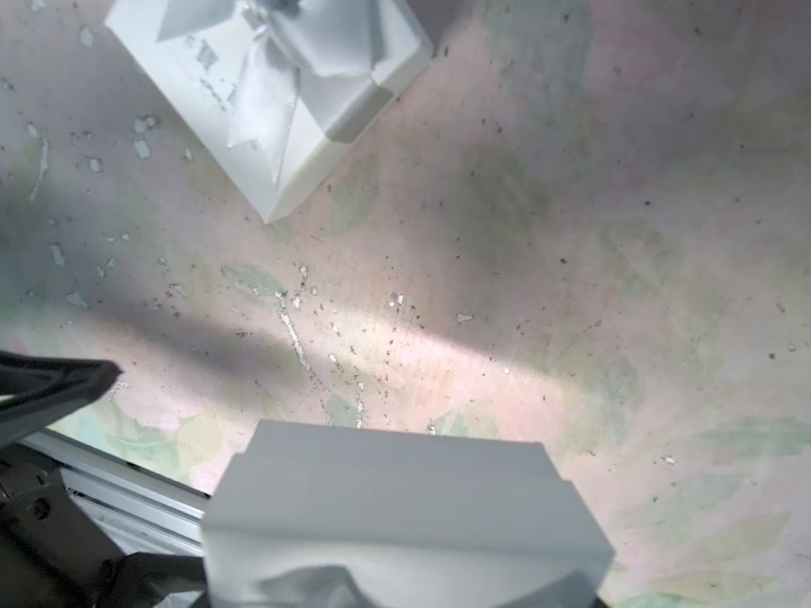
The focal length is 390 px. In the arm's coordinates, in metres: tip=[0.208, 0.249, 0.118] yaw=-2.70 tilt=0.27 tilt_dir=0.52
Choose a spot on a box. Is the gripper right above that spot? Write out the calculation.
Box: pixel (191, 64)
Spot straight below the gripper: (446, 366)
Gap right in the picture ≈ -0.082 m
Gap up in the picture ≈ 0.108 m
Picture right, in the arm's axes = (cos(yaw), sin(yaw)) = (cos(-2.70), sin(-2.70)) = (-0.904, -0.427)
Picture up, in the arm's axes = (-sin(yaw), cos(yaw)) = (0.427, -0.904)
Move = gap right · picture right + gap up · picture up = -0.082 · (-0.904, -0.427) + 0.108 · (0.427, -0.904) = (0.120, -0.063) m
Goal = tip + move = (0.208, 0.249) + (0.120, -0.063) = (0.328, 0.186) m
Length of the move = √(0.120² + (-0.063)²) = 0.136 m
Lined up (within 0.02 m)? 0.136 ≥ 0.02, so no
